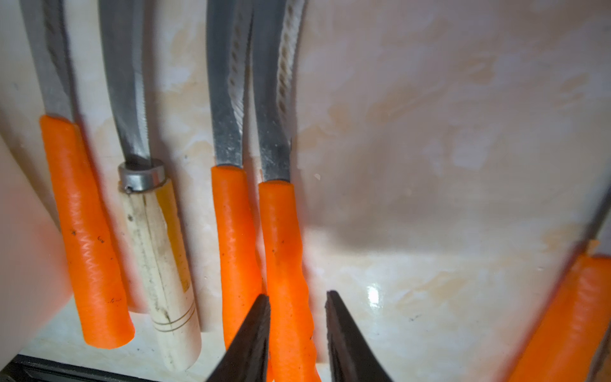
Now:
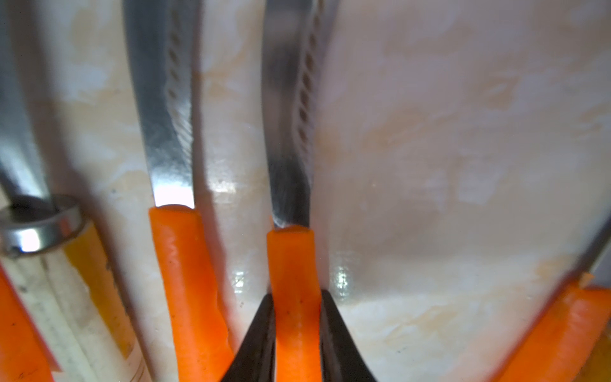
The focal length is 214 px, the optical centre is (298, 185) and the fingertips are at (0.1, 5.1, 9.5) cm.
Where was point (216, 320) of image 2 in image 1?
[253, 262]
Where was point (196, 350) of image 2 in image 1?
[238, 287]
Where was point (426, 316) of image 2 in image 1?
[436, 283]
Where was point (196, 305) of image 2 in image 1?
[240, 246]
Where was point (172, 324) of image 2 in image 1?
[221, 263]
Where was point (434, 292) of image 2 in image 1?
[441, 256]
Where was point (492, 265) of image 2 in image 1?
[495, 231]
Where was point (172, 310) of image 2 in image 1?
[223, 249]
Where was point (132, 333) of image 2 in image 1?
[189, 276]
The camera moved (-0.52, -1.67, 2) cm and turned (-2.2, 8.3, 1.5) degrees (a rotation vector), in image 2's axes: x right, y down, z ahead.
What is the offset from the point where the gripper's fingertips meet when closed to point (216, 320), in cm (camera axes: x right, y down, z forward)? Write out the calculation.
Match in image 1: (253, 262)
Lens distortion: small
Corrected for the turn = (253, 262) rotated by (2.2, -8.3, -1.5) degrees = (222, 257)
Parallax in y = 257 − 320 = -63 px
Pixels from centre = 257 − 185 = 72 px
Depth = (focal length × move down − pixels from centre × move ahead) ÷ parallax = (214 × (-1.67) − 72 × 2) ÷ (-63) = (-357.38 − 144) ÷ (-63) = -501.38 ÷ (-63) = 8.0 cm
Right of the camera ≈ -3.1 cm
Down from the camera ≈ 4.7 cm
Offset = (right, down, depth) − fingertips = (-3.1, 4.7, 8.0) − (0.1, 5.1, 9.5) = (-3.2, -0.4, -1.5) cm
If I closed now, would that point be between the fingertips? maybe
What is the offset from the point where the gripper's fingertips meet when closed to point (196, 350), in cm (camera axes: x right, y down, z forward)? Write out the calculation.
Match in image 1: (238, 287)
Lens distortion: small
Corrected for the turn = (238, 287) rotated by (2.2, -8.3, -1.5) degrees = (207, 284)
Parallax in y = 284 − 350 = -66 px
Pixels from centre = 284 − 185 = 99 px
Depth = (focal length × move down − pixels from centre × move ahead) ÷ parallax = (214 × (-1.67) − 99 × 2) ÷ (-66) = (-357.38 − 198) ÷ (-66) = -555.38 ÷ (-66) = 8.4 cm
Right of the camera ≈ -4.0 cm
Down from the camera ≈ 6.1 cm
Offset = (right, down, depth) − fingertips = (-4.0, 6.1, 8.4) − (0.1, 5.1, 9.5) = (-4.1, 1.0, -1.1) cm
If I closed now, would that point be between the fingertips? maybe
